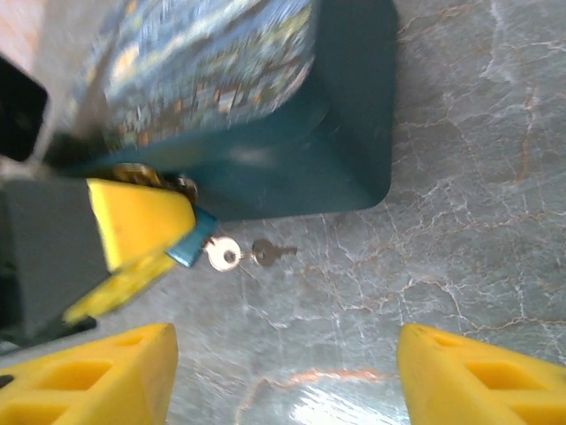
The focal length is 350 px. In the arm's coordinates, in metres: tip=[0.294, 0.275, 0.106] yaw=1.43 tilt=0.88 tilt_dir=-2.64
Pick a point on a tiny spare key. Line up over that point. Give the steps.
Tiny spare key: at (271, 252)
Where the gripper would land: (397, 314)
Error right in the image ≈ -0.075 m
Error up in the image ≈ 0.033 m
Image right, in the arm's axes = (cos(yaw), sin(yaw)) = (cos(1.43), sin(1.43)) = (0.140, 0.990)
Image up, in the arm's axes = (-sin(yaw), cos(yaw)) = (-0.990, 0.140)
Move = error right × image right + error up × image up = -0.075 × (0.140, 0.990) + 0.033 × (-0.990, 0.140) = (-0.043, -0.070) m
New position = tip + move = (0.294, 0.275) + (-0.043, -0.070) = (0.251, 0.205) m
Length of the move = √((-0.043)² + (-0.070)²) = 0.082 m
Already lined up (within 0.02 m)? 0.082 ≥ 0.02, so no
